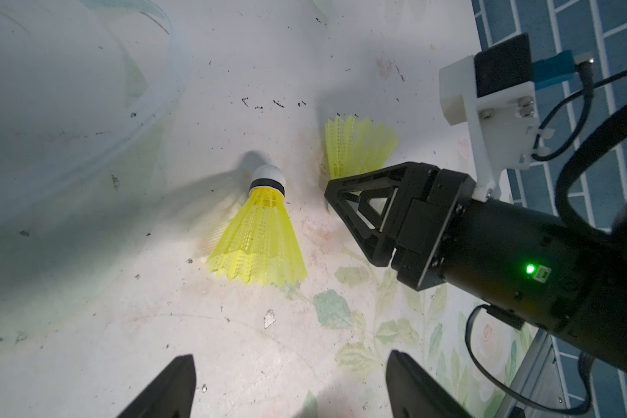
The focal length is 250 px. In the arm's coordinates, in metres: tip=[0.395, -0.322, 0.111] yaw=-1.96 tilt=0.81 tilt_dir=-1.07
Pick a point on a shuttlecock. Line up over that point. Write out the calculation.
Shuttlecock: at (261, 220)
Going straight down, the gripper lands at: (213, 306)
Offset right in the picture ≈ 0.017 m
Offset up in the picture ≈ 0.053 m
Picture right, in the arm's axes = (cos(yaw), sin(yaw)) = (cos(-1.96), sin(-1.96)) = (-0.379, -0.925)
Picture up, in the arm's axes = (-sin(yaw), cos(yaw)) = (0.925, -0.379)
Move = offset right · picture right + offset up · picture up = 0.017 · (-0.379, -0.925) + 0.053 · (0.925, -0.379) = (0.043, -0.036) m
New position = tip + move = (0.395, -0.322) + (0.043, -0.036) = (0.438, -0.358) m
Distance to move = √(0.043² + (-0.036)²) = 0.056 m
Lined up before the move (within 0.02 m)? 0.056 ≥ 0.02, so no
